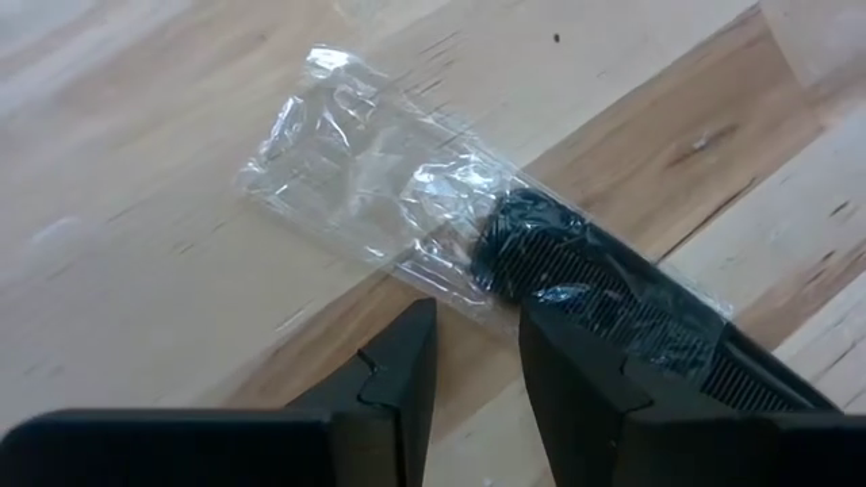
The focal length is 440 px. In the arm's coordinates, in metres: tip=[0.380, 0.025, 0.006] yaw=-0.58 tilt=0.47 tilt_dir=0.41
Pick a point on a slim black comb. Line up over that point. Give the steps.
Slim black comb: pixel (596, 290)
Spot straight below the gripper: (476, 323)
Gap right in the image ≈ 0.026 m
Gap up in the image ≈ 0.008 m
Image right, in the arm's axes = (cos(yaw), sin(yaw)) = (cos(-0.58), sin(-0.58)) = (0.836, -0.548)
Image up, in the arm's axes = (-sin(yaw), cos(yaw)) = (0.548, 0.836)
Move = gap right × image right + gap up × image up = 0.026 × (0.836, -0.548) + 0.008 × (0.548, 0.836) = (0.026, -0.008) m
New position = tip + move = (0.380, 0.025) + (0.026, -0.008) = (0.406, 0.017) m
Length of the move = √(0.026² + (-0.008)²) = 0.027 m
Already lined up (within 0.02 m)? 0.027 ≥ 0.02, so no
